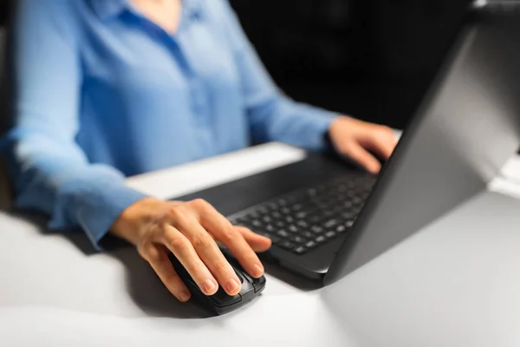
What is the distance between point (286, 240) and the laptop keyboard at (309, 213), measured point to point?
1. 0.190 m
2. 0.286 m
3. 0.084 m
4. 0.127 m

3. 0.084 m

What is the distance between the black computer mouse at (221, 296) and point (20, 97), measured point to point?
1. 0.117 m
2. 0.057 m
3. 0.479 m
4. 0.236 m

3. 0.479 m

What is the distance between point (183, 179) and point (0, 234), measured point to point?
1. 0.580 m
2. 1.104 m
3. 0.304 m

3. 0.304 m

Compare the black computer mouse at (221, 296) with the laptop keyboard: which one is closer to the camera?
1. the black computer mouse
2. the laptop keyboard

1. the black computer mouse

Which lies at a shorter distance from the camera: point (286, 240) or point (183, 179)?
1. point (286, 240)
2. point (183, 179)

1. point (286, 240)

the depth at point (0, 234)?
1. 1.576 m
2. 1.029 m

2. 1.029 m

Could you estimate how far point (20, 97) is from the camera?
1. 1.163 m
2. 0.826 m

1. 1.163 m

